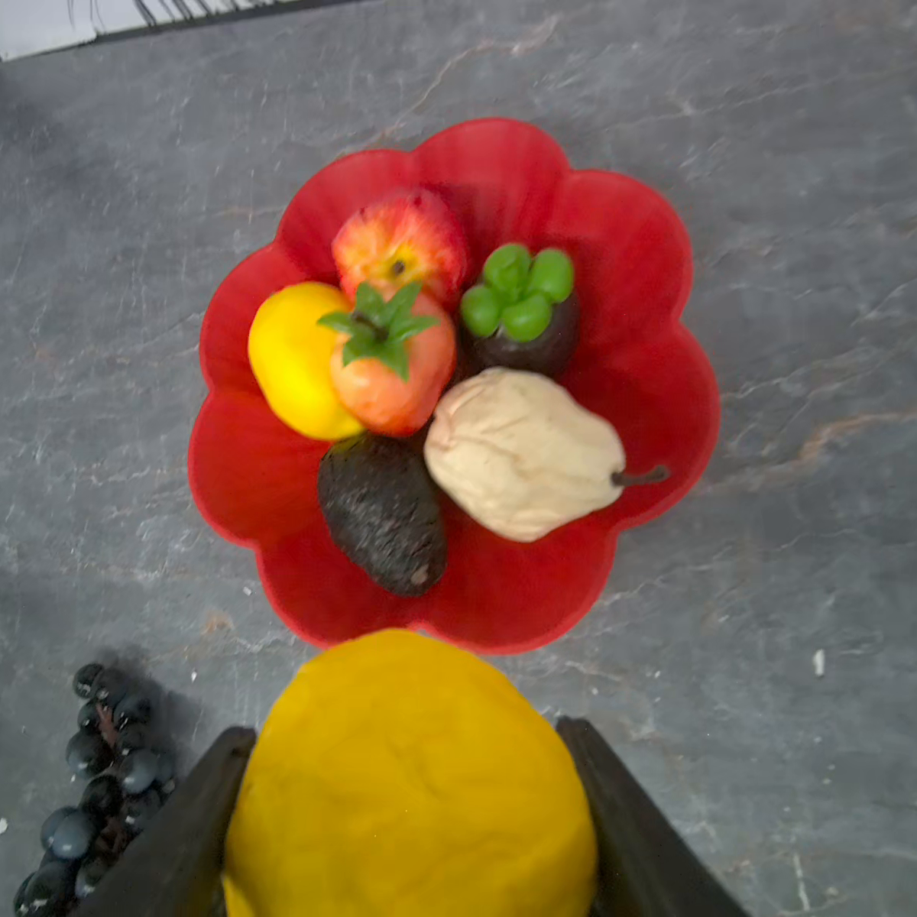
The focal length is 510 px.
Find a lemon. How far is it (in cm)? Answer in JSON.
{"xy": [412, 804], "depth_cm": 6.5}
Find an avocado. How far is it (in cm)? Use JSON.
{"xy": [376, 491], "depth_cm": 22.1}
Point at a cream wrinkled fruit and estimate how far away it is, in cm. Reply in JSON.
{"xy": [523, 456], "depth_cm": 19.8}
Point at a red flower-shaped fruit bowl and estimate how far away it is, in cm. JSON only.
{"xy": [513, 594], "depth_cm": 21.9}
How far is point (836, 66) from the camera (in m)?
0.273
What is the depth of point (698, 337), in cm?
25.9
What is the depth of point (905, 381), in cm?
22.8
